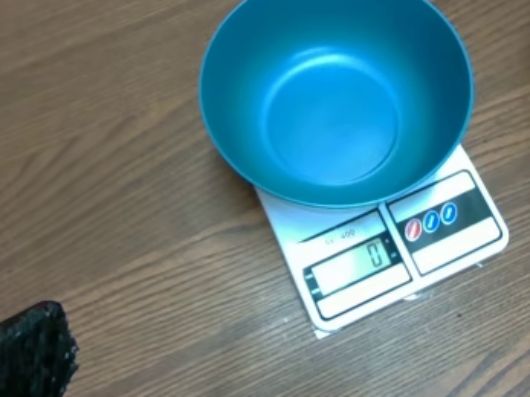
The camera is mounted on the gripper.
> Left/right offset of the bowl @ <335, 90> with respect to the end effector? Roughly is fine.
Right by 15 mm
> Left/right offset of the white scale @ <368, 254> with respect to the end effector?
1: left by 38 mm 2: right by 38 mm
2
> if the hand moves 100 mm straight ahead, does it still fall short of the white scale
1: Yes 2: No
1
> Could you estimate how far the bowl @ <335, 90> is from the camera?
1: 371 mm 2: 192 mm 3: 720 mm 4: 1396 mm
1
